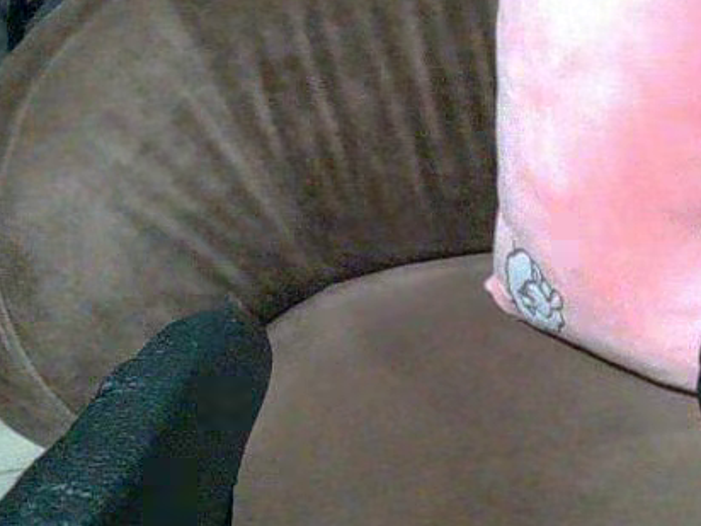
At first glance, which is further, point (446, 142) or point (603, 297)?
point (446, 142)

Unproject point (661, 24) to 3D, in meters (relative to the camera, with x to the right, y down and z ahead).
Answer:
(0.188, -0.144, 0.405)

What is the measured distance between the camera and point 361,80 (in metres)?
0.66

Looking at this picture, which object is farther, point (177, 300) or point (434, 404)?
point (177, 300)

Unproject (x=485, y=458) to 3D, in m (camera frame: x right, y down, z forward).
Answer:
(0.108, 0.156, 0.536)

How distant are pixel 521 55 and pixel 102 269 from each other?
39.2 centimetres

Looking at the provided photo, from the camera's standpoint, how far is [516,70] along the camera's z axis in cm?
51.2

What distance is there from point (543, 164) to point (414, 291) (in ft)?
0.81

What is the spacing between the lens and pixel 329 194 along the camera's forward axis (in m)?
0.70

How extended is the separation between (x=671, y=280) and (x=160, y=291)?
1.456 feet

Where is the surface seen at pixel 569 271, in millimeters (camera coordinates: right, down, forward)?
(174, 7, 534)

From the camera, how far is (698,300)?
0.48 m

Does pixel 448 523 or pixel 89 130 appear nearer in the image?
pixel 448 523

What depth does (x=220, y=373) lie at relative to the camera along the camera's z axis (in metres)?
0.08

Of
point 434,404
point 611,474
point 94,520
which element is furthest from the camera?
point 434,404

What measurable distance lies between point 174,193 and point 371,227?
197 mm

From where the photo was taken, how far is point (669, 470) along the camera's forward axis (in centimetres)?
49.0

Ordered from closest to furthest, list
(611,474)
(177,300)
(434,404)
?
(611,474), (434,404), (177,300)

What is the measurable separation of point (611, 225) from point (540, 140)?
0.269 ft

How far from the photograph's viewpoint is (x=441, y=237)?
73.0 cm

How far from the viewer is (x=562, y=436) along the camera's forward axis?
53.3 cm

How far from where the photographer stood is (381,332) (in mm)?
683

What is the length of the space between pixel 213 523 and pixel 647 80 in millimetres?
426
